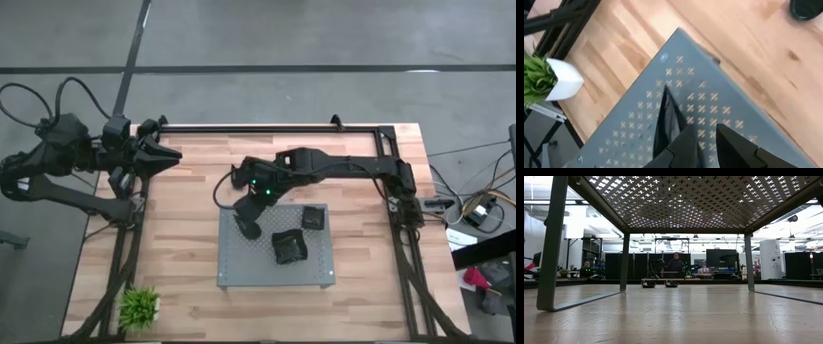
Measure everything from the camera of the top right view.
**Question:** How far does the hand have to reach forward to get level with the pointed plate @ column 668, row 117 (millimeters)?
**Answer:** Approx. 65 millimeters.

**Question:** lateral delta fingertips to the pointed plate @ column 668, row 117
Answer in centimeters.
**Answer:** Should be 3.2 centimeters to the left.

